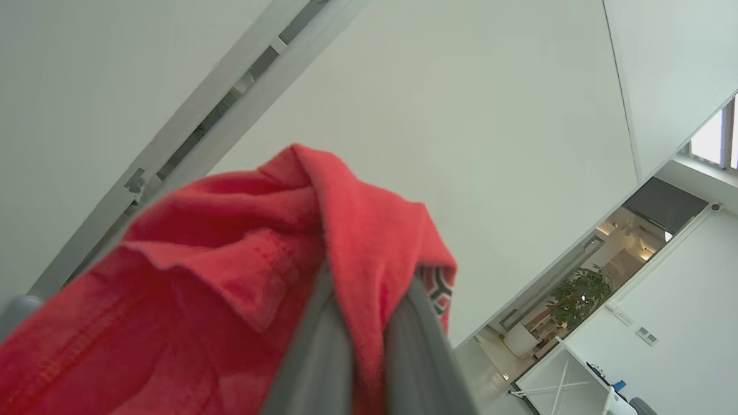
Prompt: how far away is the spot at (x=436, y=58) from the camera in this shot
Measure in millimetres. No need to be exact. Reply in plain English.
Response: Measured from the camera, the spot at (x=436, y=58) is 544 mm away.

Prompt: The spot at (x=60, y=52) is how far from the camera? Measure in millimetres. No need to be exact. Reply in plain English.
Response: From the look of it, the spot at (x=60, y=52) is 359 mm from the camera.

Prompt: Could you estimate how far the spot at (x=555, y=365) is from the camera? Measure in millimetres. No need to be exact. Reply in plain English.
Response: The spot at (x=555, y=365) is at a depth of 3500 mm.

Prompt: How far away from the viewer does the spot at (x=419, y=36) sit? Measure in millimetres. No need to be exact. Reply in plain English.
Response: The distance between the lens and the spot at (x=419, y=36) is 512 mm.

